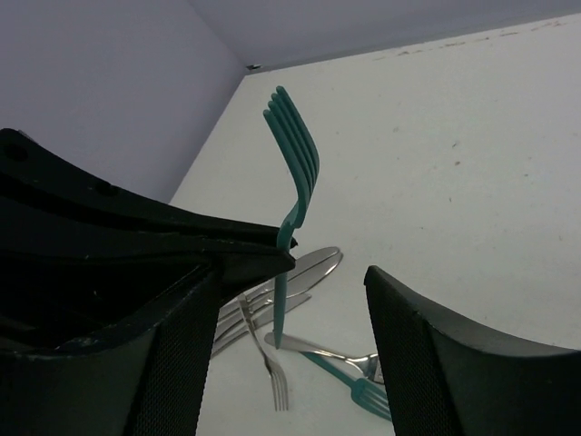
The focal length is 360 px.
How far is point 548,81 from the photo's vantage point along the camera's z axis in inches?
15.01

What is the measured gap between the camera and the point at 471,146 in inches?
15.74

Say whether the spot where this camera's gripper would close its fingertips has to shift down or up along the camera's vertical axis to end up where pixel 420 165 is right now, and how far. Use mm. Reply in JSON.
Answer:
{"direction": "up", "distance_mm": 87}

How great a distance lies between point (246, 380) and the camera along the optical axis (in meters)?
0.429

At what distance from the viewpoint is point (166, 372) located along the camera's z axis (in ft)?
0.286

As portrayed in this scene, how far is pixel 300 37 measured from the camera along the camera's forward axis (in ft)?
2.286

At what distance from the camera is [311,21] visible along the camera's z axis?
0.644 metres

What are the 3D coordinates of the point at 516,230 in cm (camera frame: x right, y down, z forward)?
(20.5, 0.6, 33.1)

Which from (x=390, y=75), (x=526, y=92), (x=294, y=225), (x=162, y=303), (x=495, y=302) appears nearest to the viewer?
(x=162, y=303)

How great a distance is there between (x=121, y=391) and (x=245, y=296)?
436mm

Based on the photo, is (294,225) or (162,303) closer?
(162,303)

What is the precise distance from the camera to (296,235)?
495mm

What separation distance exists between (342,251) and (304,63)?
47.2 cm

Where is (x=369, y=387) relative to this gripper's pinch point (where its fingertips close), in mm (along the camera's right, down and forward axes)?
(70, 139, 191)

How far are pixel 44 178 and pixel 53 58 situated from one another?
64.5 centimetres

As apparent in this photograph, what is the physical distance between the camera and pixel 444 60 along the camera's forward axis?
1.597 feet

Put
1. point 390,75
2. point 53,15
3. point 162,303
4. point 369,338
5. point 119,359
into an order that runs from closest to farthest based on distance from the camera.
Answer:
point 119,359, point 162,303, point 369,338, point 390,75, point 53,15

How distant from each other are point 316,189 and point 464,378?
457mm

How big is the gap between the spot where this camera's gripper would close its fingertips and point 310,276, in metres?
0.300

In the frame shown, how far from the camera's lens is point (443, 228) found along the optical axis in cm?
37.5

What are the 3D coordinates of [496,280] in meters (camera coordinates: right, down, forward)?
(0.180, 0.051, 0.322)

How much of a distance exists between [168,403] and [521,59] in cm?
50.0

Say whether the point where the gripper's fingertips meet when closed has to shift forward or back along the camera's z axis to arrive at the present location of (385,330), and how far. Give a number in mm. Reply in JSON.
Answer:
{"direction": "back", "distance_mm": 28}

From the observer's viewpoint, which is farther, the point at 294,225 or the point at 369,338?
the point at 369,338

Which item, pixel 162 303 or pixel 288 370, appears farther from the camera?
pixel 288 370

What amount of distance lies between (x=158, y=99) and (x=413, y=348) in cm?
79.1

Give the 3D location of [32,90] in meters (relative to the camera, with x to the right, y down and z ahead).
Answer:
(-0.453, -0.227, 0.601)
